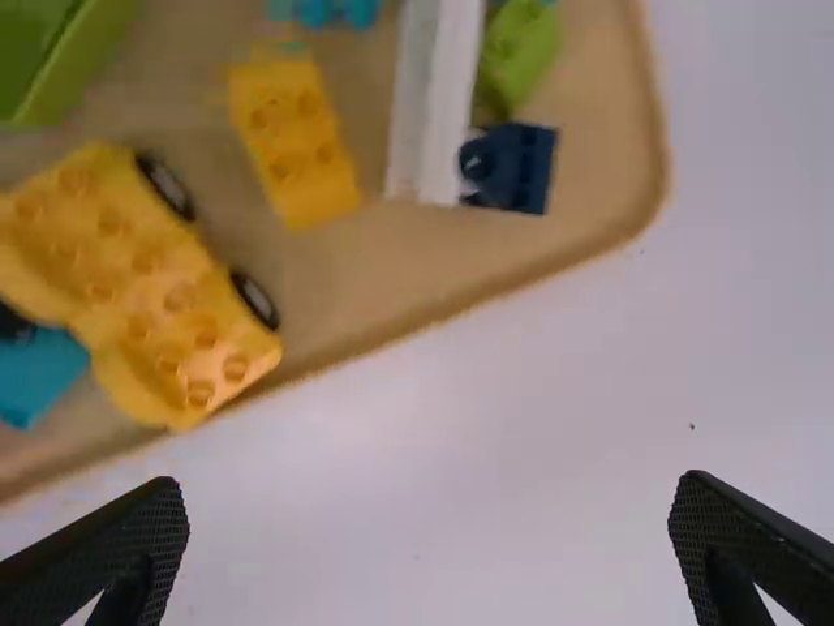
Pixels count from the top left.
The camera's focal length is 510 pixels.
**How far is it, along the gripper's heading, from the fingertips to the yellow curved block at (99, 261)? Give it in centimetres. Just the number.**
9.0

